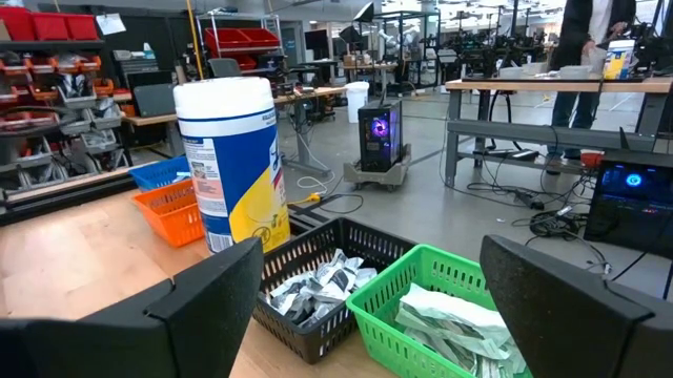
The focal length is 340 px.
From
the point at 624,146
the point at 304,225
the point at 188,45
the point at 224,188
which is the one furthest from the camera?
the point at 188,45

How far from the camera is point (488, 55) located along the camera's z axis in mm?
2485

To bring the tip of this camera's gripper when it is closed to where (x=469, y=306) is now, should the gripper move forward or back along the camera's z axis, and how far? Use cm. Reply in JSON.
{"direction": "forward", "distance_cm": 15.2}

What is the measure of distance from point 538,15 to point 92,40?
3.364 m

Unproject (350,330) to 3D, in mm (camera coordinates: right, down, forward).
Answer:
(11, 120, 292)

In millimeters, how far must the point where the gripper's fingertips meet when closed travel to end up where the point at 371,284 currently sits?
183

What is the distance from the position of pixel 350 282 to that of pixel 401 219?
6.438ft

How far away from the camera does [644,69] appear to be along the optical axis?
189.7 centimetres

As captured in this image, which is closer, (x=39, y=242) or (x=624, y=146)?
(x=39, y=242)

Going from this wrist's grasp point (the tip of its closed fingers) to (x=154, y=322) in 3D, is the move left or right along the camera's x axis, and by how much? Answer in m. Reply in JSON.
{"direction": "left", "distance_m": 0.041}

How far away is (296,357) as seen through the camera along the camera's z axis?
0.916 feet

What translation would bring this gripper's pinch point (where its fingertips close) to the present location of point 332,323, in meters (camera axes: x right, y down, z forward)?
(-0.015, 0.088, 0.161)

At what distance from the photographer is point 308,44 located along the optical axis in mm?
4475

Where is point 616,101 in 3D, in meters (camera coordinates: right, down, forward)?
(2.909, -0.931, 3.515)

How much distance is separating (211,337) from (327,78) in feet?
15.083

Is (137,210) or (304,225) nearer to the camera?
(304,225)

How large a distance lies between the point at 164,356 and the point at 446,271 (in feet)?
0.950

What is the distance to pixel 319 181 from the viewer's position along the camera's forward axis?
291.6 cm

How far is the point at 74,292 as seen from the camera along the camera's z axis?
1.250ft

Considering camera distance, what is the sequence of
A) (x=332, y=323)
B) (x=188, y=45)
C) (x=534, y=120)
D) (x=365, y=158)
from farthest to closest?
(x=188, y=45), (x=534, y=120), (x=365, y=158), (x=332, y=323)

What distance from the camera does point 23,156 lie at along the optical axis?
5.095ft

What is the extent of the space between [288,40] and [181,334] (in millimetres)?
4848

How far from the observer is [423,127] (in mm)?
4013

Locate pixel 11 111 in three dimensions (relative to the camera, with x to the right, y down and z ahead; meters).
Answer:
(-1.490, -0.358, 1.535)

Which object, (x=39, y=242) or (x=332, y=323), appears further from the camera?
(x=39, y=242)

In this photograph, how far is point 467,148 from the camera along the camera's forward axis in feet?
9.676

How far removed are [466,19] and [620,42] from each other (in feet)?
8.093
